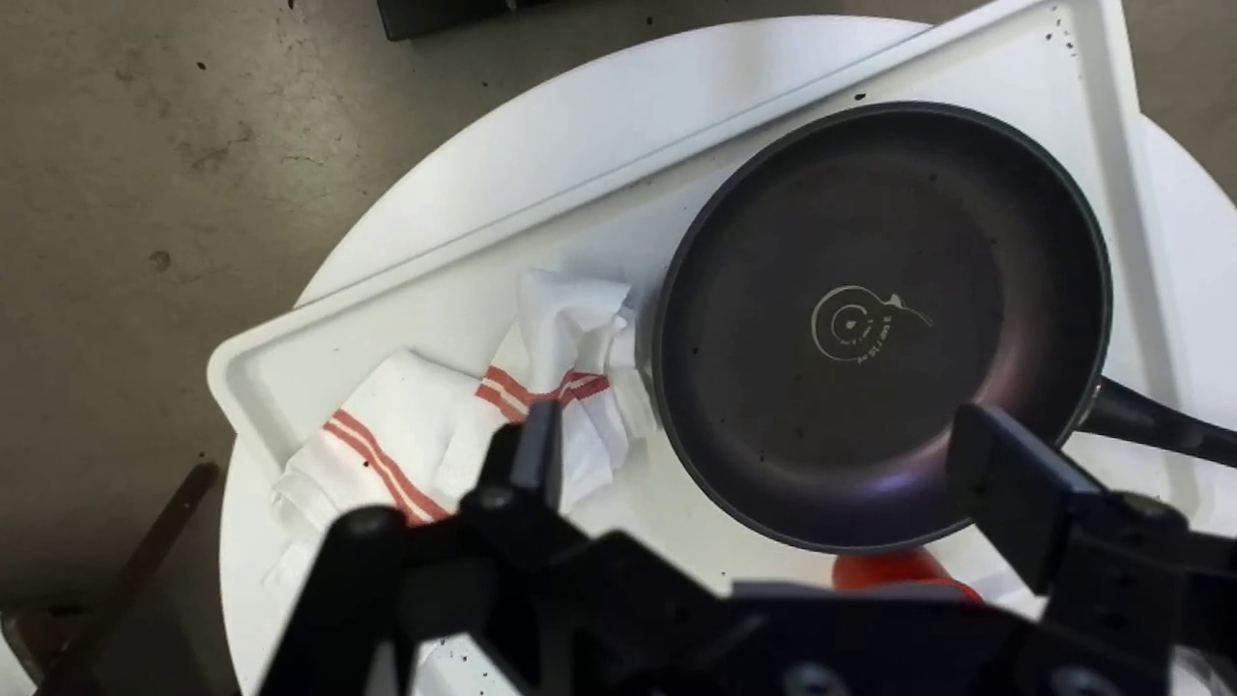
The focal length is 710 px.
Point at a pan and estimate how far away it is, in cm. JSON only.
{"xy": [869, 279], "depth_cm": 51.5}
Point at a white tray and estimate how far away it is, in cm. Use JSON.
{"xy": [579, 226], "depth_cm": 50.2}
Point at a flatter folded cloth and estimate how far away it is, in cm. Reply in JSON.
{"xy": [406, 424], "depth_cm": 50.9}
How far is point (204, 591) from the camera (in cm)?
144.3
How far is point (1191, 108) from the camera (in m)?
1.264
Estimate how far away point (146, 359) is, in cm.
128.8
